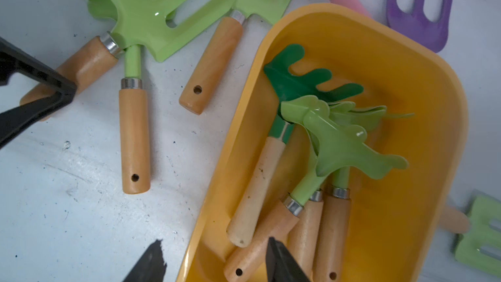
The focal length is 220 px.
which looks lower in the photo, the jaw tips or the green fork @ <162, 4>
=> the jaw tips
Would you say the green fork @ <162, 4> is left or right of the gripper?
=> left
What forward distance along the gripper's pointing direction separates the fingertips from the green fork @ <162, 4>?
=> 140 mm
